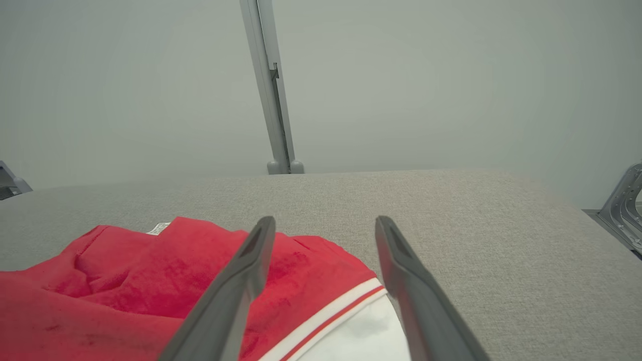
The real-world distance between point (x=512, y=223) and point (x=502, y=243) is approximately 0.045 meters.
Straight-line distance, point (x=395, y=20) to point (x=292, y=150): 0.410 meters.
The actual distance between point (x=467, y=173) and point (x=492, y=130) is close to 0.354 meters.
The range from the camera to point (x=512, y=223) is 0.295 meters.
Seen from the camera, of point (x=395, y=20) and point (x=597, y=203) the further one is point (x=597, y=203).
